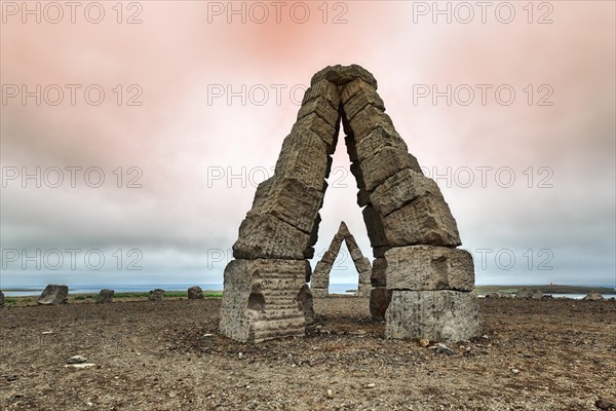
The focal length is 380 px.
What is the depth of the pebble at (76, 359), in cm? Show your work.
Opposite edges: (67, 360), (87, 359)
Real size ≈ 26.9 cm
Apparent size = √((87 − 67)² + (360 − 359)²) = 20 px
Depth = focal length × real size / apparent size = 380 × 26.9 / 20 = 511.1 cm
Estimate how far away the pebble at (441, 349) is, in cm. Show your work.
Opposite edges: (430, 347), (454, 351)
Real size ≈ 35.4 cm
Apparent size = √((454 − 430)² + (351 − 347)²) = 24 px
Depth = focal length × real size / apparent size = 380 × 35.4 / 24 = 560.5 cm
